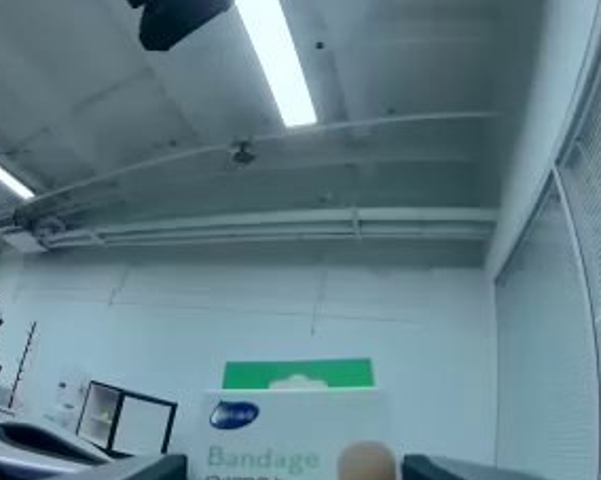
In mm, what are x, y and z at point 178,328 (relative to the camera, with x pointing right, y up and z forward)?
(-1132, -801, 2751)

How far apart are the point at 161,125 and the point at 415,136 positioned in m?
2.307

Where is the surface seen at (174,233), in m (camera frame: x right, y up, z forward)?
(-1.152, 0.081, 2.834)

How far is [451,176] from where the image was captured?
270.2 cm

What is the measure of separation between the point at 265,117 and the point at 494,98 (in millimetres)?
1743

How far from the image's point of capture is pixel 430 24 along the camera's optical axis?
1897 mm

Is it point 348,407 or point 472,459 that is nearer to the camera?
point 348,407

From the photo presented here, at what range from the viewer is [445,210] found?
2.058 meters

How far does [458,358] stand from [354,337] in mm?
764

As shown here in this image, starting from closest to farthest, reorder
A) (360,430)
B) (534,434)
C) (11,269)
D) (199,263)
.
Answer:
(360,430), (534,434), (199,263), (11,269)

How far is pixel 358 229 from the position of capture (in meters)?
2.317

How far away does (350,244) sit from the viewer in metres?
2.806

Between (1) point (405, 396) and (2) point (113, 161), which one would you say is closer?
(1) point (405, 396)

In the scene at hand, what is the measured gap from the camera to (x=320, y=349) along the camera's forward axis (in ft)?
7.589

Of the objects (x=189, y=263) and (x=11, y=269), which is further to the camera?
(x=11, y=269)

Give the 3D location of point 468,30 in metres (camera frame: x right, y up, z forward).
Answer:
(1.086, 1.403, 1.851)

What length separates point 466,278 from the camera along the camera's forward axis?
232.7 cm

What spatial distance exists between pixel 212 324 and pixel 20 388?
110.99 inches

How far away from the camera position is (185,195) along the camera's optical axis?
3382 millimetres

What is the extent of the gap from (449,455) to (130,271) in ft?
11.631

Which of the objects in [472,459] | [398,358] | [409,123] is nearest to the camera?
[472,459]

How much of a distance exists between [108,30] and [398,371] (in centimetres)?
349.6

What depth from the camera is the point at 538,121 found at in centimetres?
129.7
